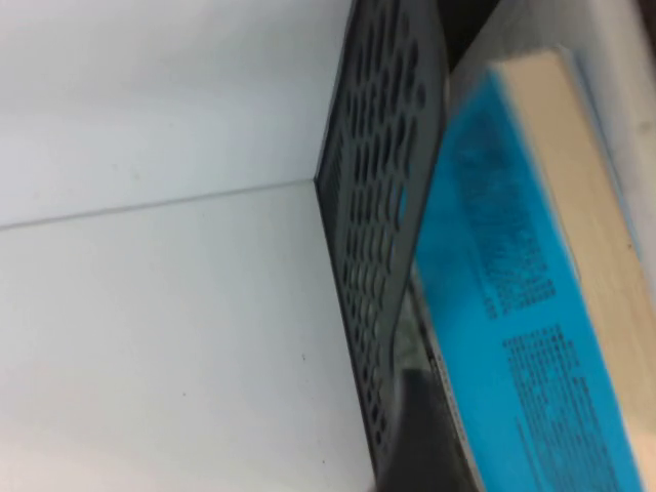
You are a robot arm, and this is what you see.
Operator: what is the distance from camera to the surface at (134, 209) minus the distance to the surface at (503, 381)
A: 12.7 cm B: 20.4 cm
Robot: B
Operator: how far the surface at (568, 340) from the surface at (168, 305)
A: 19.5 cm B: 30.5 cm
Robot: B
Operator: Taking depth into account, what's the distance between the surface at (582, 260) and the surface at (535, 469)?
A: 10.0 cm B: 6.7 cm
Robot: A
Operator: I'd like the distance from the camera to the surface at (582, 260).
A: 19.7 cm B: 4.9 cm C: 9.8 cm
Robot: A
Operator: whats closer to the camera the surface at (568, 340) or the surface at (535, 469)
A: the surface at (568, 340) B: the surface at (535, 469)
Robot: A
Operator: What is the distance between the camera and the surface at (168, 305)?
A: 142.9 cm B: 44.4 cm C: 79.6 cm
Robot: B
Operator: Find the distance between the surface at (503, 381) and the surface at (134, 209).
A: 30.9 cm B: 54.0 cm
Robot: A
Operator: Find the depth of the surface at (615, 275).
A: 2.4 cm B: 4.9 cm C: 9.8 cm D: 19.7 cm
Robot: D
